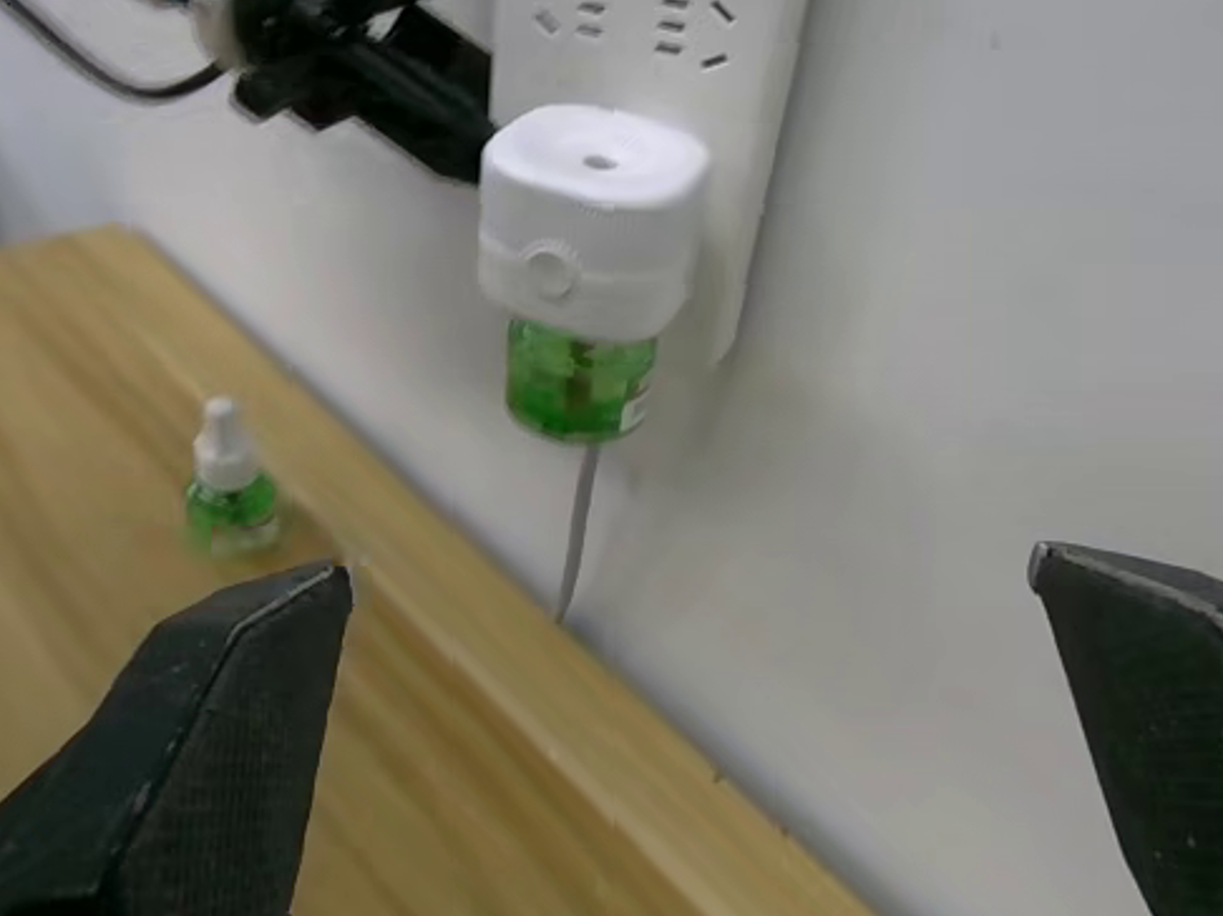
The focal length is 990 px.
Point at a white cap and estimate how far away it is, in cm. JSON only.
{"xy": [590, 189], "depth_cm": 23.6}
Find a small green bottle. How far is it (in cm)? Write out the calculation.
Pixel: (577, 391)
Opposite edges: (510, 376), (644, 397)
Apparent size = sqrt((644 - 510)**2 + (397 - 376)**2) = 136 px
Real size ~ 4.0 cm
Distance = focal length * real size / apparent size = 990 * 4.0 / 136 = 29.1 cm
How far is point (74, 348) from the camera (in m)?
0.61
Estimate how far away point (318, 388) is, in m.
0.59
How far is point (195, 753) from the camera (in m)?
0.07
